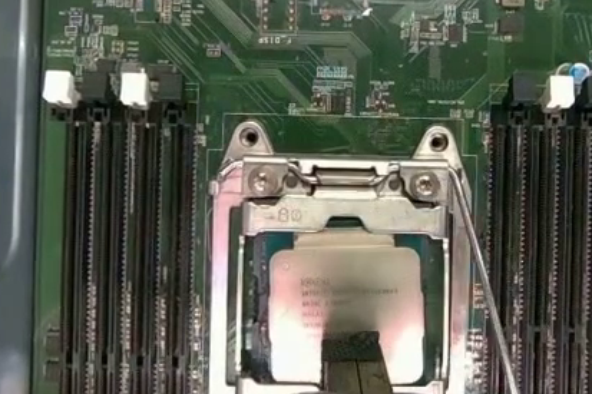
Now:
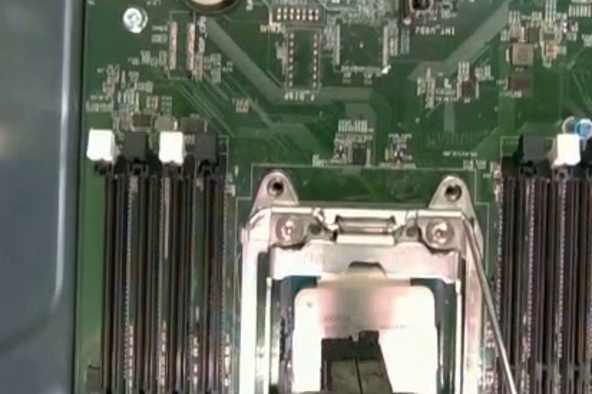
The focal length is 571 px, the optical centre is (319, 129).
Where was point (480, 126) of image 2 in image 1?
[468, 73]
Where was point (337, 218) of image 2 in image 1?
[315, 170]
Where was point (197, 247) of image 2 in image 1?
[164, 201]
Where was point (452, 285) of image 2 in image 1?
[438, 242]
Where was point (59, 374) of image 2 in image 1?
[16, 337]
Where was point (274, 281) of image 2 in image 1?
[247, 238]
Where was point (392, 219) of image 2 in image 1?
[373, 171]
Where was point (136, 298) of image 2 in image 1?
[99, 256]
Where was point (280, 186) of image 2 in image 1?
[253, 137]
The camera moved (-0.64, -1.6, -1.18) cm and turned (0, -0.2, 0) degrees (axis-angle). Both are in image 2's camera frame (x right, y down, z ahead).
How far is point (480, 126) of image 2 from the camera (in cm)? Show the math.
Same point in image 1: (468, 73)
Lens distortion: small
Corrected for the turn = (468, 73) rotated by (0, 0.2, 0) degrees = (470, 73)
Parallax in y = 73 - 126 = -53 px
Pixels from centre = 73 - 129 = -56 px
Depth = (focal length * move down - pixels from centre * move ahead) / parallax = (571 * (-1.6) - (-56) * (-1.18)) / (-53) = (-913.6 - 66.08) / (-53) = -979.68 / (-53) = 18.5 cm
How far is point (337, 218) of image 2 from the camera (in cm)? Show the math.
Same point in image 1: (315, 170)
Lens distortion: small
Corrected for the turn = (315, 170) rotated by (0, 0.2, 0) degrees = (317, 170)
Parallax in y = 170 - 218 = -48 px
Pixels from centre = 170 - 129 = 41 px
Depth = (focal length * move down - pixels from centre * move ahead) / parallax = (571 * (-1.6) - 41 * (-1.18)) / (-48) = (-913.6 - (-48.38)) / (-48) = -865.22 / (-48) = 18.0 cm
